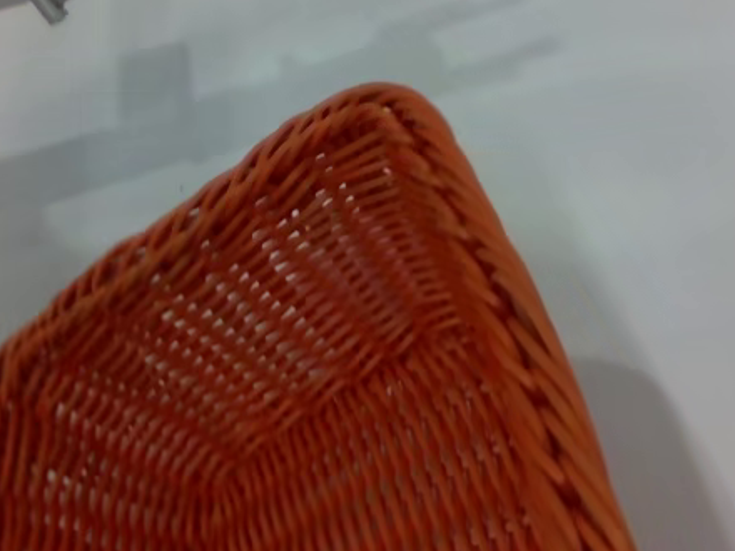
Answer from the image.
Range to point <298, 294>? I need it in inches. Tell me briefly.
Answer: The camera is separated from point <298, 294> by 17.1 in.
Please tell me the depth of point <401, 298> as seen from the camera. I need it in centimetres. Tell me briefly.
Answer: The depth of point <401, 298> is 44.0 cm.
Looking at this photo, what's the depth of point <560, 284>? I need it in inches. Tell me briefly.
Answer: The z-distance from the camera to point <560, 284> is 17.9 in.
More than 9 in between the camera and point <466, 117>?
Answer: Yes
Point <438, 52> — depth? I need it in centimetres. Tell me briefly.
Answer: The estimated depth of point <438, 52> from the camera is 61.1 cm.
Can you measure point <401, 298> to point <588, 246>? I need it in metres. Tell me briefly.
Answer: The actual distance between point <401, 298> and point <588, 246> is close to 0.095 m.
